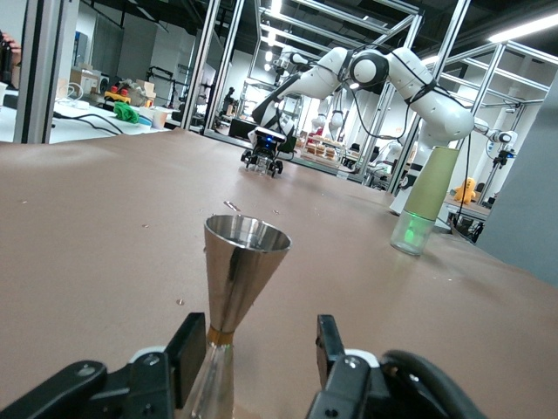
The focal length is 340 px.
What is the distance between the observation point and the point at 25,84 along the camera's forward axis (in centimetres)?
56.8

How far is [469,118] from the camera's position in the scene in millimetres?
932

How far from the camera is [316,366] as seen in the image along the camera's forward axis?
0.280 meters

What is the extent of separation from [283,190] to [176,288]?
0.698 m

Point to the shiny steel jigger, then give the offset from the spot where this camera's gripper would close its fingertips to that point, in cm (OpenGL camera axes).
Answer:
(233, 292), offset (-1.5, 2.1, -1.0)

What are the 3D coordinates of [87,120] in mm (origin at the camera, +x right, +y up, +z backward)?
(-703, 338, -1215)

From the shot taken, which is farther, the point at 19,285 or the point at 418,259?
the point at 418,259

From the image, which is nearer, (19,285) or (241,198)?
(19,285)

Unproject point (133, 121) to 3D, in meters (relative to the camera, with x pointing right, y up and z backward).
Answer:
(-0.667, 0.413, -1.517)

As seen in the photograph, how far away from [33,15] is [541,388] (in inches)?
34.02

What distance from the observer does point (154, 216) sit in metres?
0.493

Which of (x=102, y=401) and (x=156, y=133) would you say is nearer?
(x=102, y=401)

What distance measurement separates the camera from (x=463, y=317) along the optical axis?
477 millimetres

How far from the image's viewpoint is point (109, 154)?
0.762 meters

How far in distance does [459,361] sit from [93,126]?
3.897 ft

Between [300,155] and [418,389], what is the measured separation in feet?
8.479

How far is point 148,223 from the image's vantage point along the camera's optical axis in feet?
1.501

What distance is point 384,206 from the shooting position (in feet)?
4.275
